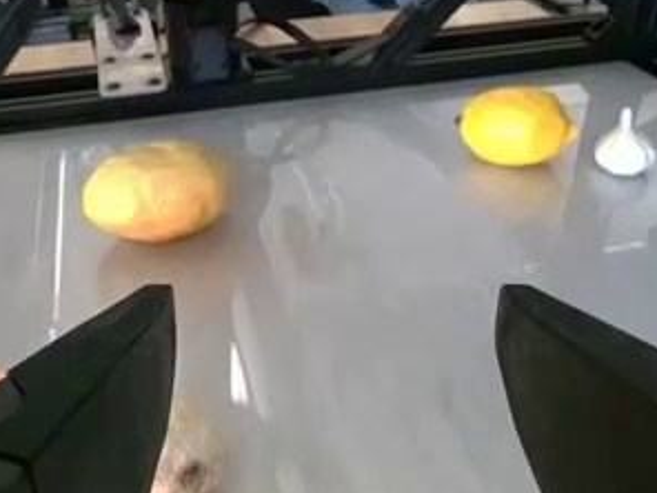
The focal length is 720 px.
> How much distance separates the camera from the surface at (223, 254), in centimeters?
38.8 centimeters
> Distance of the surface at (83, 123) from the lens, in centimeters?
50.8 centimeters
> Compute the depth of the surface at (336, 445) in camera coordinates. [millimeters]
290 millimeters
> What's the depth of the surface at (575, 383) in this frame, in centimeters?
8.6 centimeters
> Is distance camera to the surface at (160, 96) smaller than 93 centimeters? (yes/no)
Yes
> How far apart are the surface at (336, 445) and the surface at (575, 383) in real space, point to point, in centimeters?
21.5 centimeters
